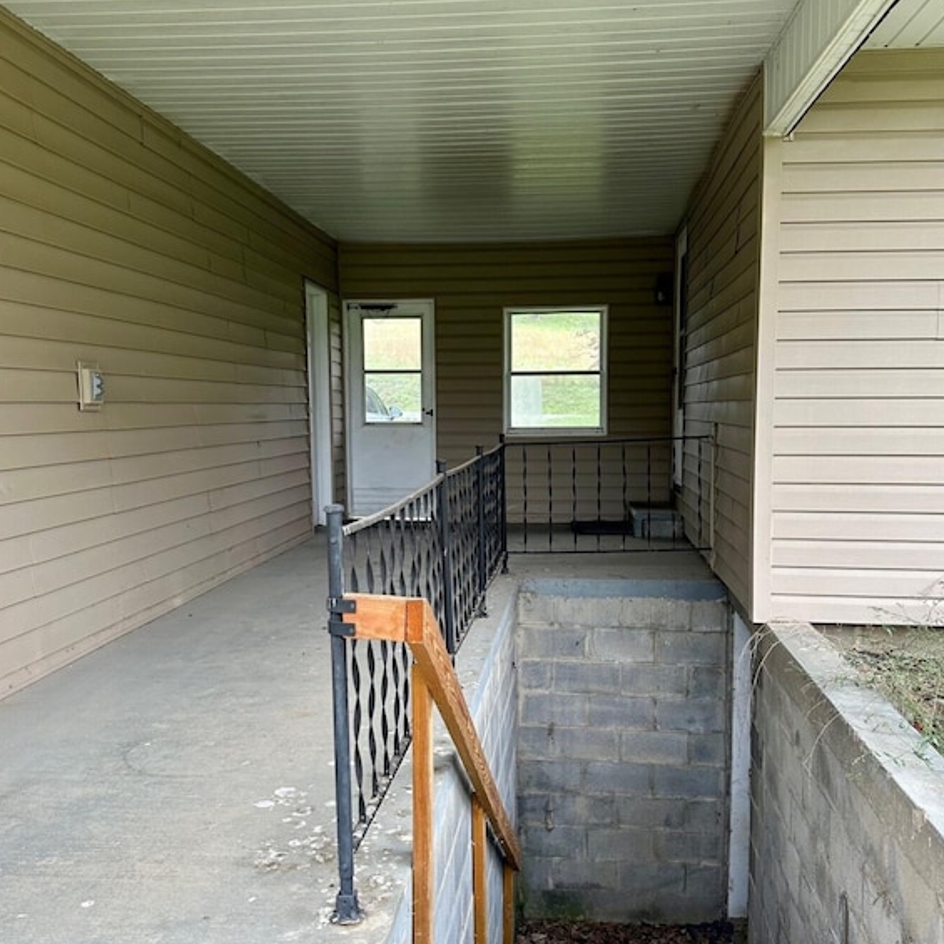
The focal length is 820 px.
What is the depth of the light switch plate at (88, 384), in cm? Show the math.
Edge pixels: (88, 365), (92, 410)
True span: about 19.3 cm
Span in pixels = sqrt((92 - 88)^2 + (410 - 365)^2) = 45 px
Distance from the camera = focal length * true span / span in pixels = 820 * 19.3 / 45 = 351.7 cm
